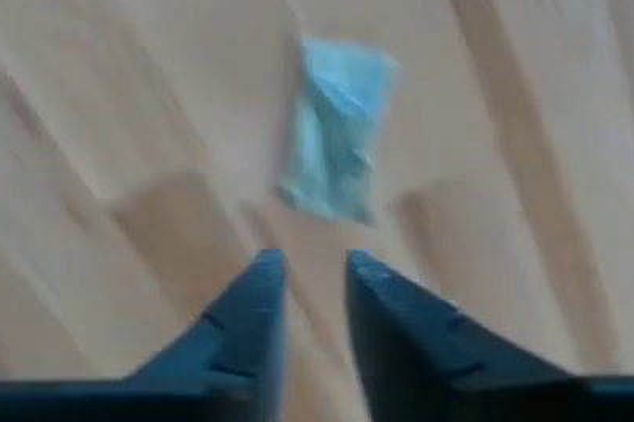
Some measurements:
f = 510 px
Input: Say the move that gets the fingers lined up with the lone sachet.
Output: Right 13 mm / up 11 mm.
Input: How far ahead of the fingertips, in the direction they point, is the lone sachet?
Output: About 73 mm.
